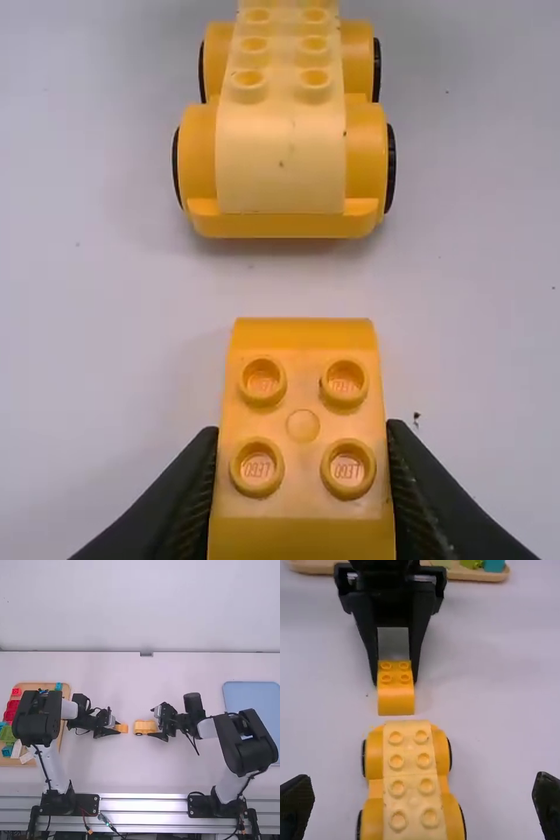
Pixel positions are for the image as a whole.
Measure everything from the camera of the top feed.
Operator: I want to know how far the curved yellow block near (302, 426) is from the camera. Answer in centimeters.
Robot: 8.5 centimeters.
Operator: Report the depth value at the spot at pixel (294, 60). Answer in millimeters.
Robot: 122 millimeters.
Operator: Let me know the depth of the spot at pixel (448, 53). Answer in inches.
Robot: 7.7 inches.
